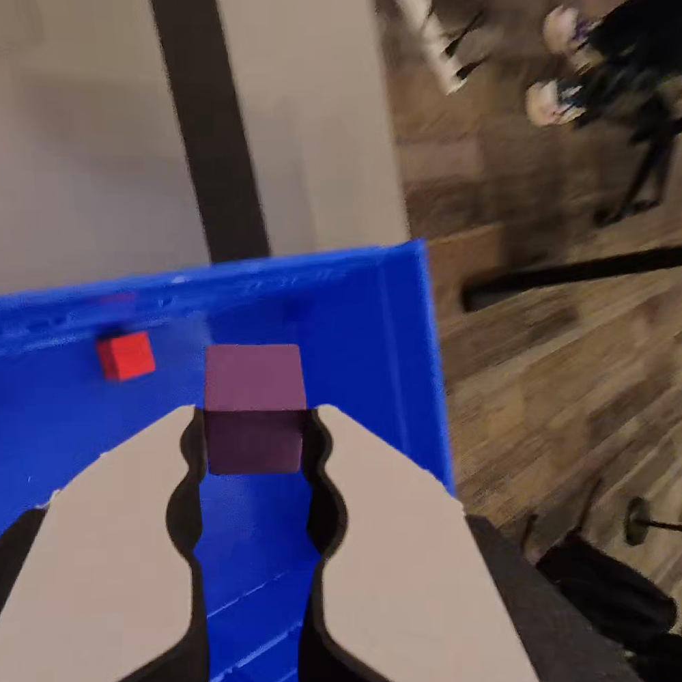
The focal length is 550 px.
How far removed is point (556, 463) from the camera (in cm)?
227.2

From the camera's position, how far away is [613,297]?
265.4 cm

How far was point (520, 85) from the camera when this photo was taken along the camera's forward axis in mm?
2113

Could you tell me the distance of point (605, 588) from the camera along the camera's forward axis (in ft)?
6.394

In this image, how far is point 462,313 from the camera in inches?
72.59

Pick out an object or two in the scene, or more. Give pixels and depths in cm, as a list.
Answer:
- small red cube [125, 354]: 26.8 cm
- purple cube [253, 406]: 13.0 cm

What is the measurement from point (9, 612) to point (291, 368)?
0.090 meters

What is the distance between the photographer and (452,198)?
182.5cm

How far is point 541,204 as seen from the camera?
2.207m

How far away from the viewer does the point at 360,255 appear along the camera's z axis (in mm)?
281

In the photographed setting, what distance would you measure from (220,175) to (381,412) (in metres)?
0.172

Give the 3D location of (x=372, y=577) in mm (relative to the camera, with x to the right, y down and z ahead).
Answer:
(4, 35, 77)

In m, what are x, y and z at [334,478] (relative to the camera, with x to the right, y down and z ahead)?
(-0.002, 0.026, 0.099)
